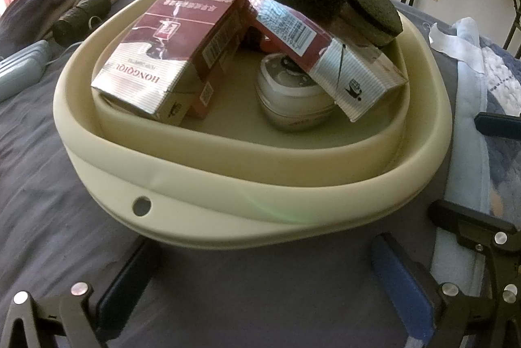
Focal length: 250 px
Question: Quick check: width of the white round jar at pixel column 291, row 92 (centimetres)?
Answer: Close to 3.9 cm.

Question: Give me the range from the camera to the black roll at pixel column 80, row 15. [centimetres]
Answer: Around 18.1 cm.

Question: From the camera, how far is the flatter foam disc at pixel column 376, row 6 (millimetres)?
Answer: Around 137 mm.

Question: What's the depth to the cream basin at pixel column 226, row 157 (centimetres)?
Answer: The depth is 8.9 cm.

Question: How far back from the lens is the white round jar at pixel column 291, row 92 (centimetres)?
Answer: It's 10.8 cm away.

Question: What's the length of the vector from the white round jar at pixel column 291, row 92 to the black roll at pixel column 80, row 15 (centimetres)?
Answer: Estimated: 26.4 cm.

